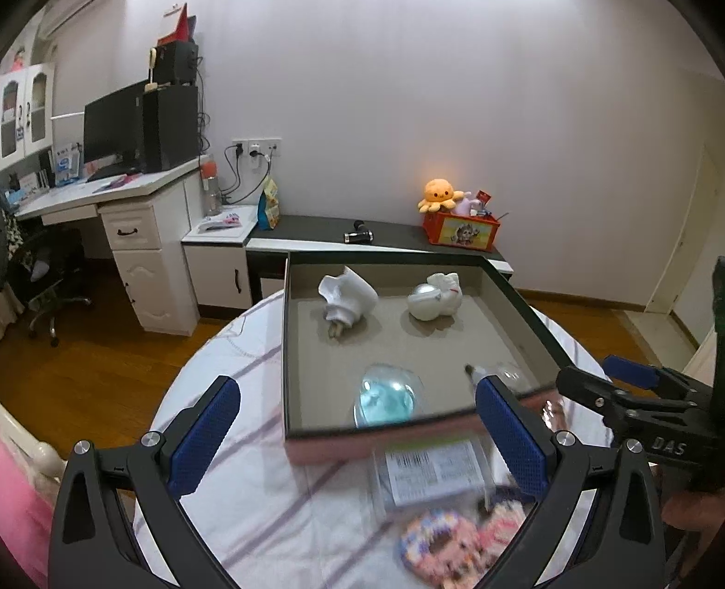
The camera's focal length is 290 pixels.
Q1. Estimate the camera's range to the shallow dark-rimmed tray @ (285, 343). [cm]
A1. 22.7 cm

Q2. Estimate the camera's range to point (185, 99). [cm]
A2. 83.3 cm

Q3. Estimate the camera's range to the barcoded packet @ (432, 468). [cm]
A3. 17.4 cm

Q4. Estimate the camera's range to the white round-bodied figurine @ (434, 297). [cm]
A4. 33.6 cm

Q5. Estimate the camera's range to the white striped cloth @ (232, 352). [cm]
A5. 27.4 cm

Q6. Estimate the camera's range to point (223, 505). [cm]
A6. 15.0 cm

